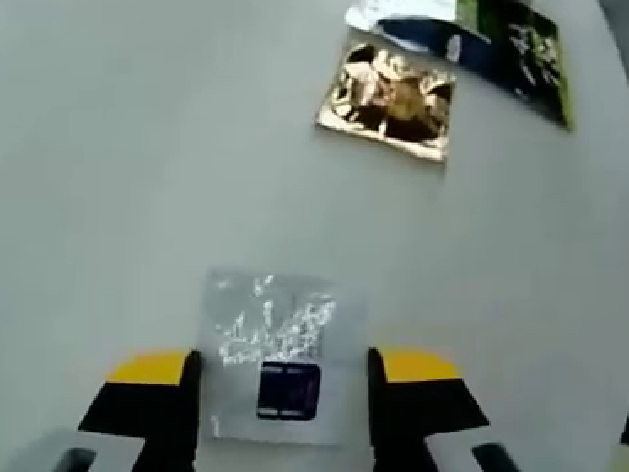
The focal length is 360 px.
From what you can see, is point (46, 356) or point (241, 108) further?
point (241, 108)

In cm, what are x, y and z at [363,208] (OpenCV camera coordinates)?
(2.1, -1.1, 14.9)

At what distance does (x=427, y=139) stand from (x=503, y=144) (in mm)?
47

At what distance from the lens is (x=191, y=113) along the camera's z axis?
0.512 ft

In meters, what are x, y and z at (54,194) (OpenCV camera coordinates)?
(-0.123, -0.017, 0.137)

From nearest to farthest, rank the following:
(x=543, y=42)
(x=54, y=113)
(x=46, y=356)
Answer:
(x=46, y=356), (x=54, y=113), (x=543, y=42)

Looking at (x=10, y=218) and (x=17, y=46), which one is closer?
(x=10, y=218)

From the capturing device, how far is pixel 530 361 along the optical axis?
0.135m

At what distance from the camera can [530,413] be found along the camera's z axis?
12.8cm

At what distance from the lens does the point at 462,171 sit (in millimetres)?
160

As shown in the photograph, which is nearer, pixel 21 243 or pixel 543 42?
pixel 21 243

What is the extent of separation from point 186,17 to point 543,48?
252 millimetres

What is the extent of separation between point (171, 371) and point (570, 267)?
0.603ft

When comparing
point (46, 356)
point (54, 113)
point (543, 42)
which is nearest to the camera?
point (46, 356)

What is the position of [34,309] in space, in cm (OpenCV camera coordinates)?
(-12.2, 3.7, 12.0)

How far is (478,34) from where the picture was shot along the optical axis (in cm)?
18.9

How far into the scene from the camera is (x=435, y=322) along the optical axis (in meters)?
0.138

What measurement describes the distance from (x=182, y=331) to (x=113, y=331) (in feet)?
0.097

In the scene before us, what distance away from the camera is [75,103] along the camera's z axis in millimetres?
153

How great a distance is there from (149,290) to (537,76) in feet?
0.834

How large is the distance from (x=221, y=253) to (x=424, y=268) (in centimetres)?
8.2

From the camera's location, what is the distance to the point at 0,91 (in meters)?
0.152

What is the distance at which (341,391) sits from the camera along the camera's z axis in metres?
0.126
